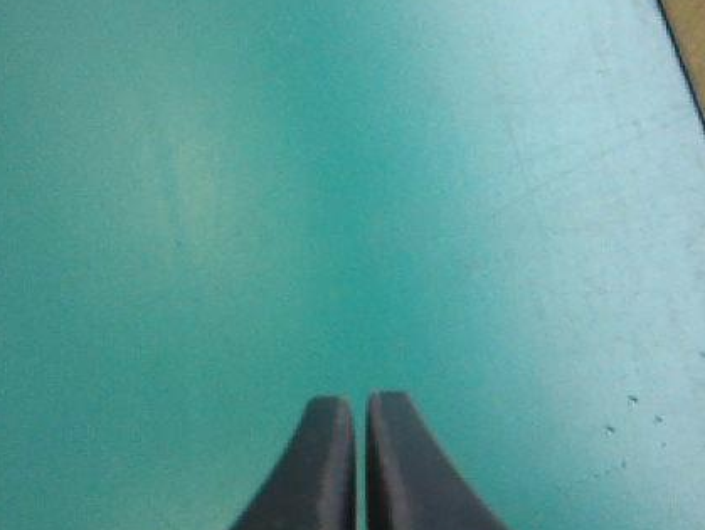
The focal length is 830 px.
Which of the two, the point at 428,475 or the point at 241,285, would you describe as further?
the point at 241,285

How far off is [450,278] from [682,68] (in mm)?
125

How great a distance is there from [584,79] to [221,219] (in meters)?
0.166

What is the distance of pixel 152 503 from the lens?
343 millimetres

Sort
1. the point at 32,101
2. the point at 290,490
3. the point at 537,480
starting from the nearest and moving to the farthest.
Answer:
the point at 290,490 → the point at 537,480 → the point at 32,101

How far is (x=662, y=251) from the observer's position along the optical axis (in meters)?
0.314

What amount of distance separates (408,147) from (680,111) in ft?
0.356

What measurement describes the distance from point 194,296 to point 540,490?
0.163 metres

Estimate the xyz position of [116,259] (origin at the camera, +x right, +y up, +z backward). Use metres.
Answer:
(-0.107, 0.002, -0.379)

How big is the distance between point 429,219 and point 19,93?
0.743ft

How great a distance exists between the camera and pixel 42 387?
37.1 centimetres

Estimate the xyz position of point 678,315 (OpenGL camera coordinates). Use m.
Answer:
(0.119, -0.018, -0.306)

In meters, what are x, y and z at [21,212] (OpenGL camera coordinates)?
(-0.159, 0.025, -0.401)

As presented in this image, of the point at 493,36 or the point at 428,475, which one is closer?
the point at 428,475

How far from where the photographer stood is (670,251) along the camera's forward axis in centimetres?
31.3

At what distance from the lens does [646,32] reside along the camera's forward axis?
33.8 centimetres

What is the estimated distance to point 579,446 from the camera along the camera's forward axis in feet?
0.996

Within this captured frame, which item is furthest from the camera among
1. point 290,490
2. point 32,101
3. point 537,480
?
point 32,101

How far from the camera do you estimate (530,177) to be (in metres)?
0.335

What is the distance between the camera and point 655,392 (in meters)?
0.301

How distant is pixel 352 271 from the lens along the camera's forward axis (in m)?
0.346

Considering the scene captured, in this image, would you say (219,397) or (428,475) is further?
(219,397)

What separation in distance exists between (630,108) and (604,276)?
0.070 metres
